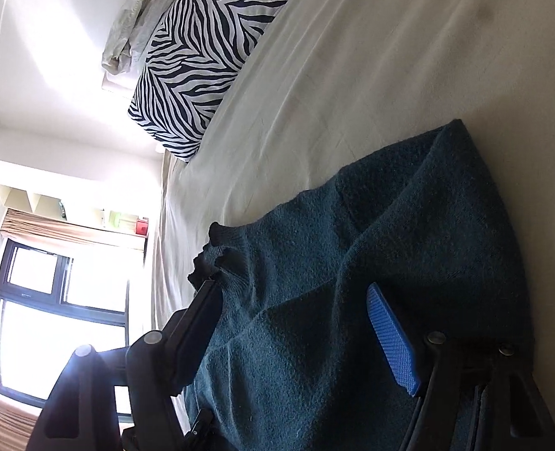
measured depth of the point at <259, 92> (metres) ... 0.293
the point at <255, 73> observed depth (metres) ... 0.325
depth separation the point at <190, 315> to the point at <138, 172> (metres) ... 1.852
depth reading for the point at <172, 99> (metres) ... 0.516
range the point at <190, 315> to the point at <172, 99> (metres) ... 0.577
